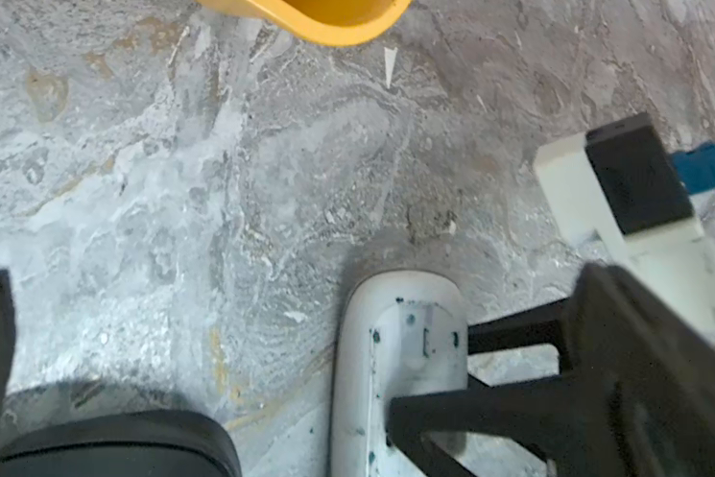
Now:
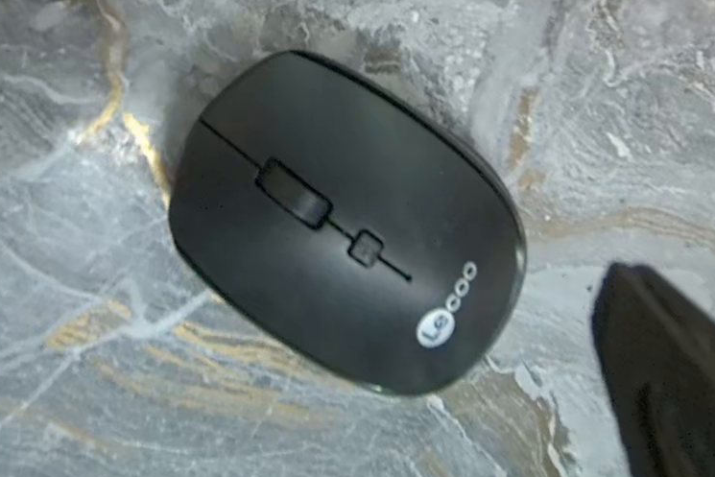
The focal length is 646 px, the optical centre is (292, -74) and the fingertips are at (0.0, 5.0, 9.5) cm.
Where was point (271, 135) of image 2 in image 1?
out of view
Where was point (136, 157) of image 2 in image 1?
out of view
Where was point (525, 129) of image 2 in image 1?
[221, 355]
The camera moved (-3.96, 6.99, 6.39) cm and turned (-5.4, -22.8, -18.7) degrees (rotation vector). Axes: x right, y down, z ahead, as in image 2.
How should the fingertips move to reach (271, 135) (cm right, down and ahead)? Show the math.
In image 1: out of view, so can't triangulate
Depth by eye: about 14.0 cm
Right of the camera: about -0.5 cm
Down from the camera: about 4.2 cm
From the fingertips = (right, down, depth) - fingertips = (-0.5, 4.2, 14.0) - (0.0, 5.0, 9.5) = (-0.5, -0.8, 4.5) cm
Between the fingers? no
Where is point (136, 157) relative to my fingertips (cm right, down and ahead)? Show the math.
In image 1: out of view, so can't triangulate
Depth by eye: about 15.1 cm
Right of the camera: about -3.6 cm
Down from the camera: about 5.1 cm
From the fingertips = (right, down, depth) - fingertips = (-3.6, 5.1, 15.1) - (0.0, 5.0, 9.5) = (-3.6, 0.1, 5.6) cm
Between the fingers? no
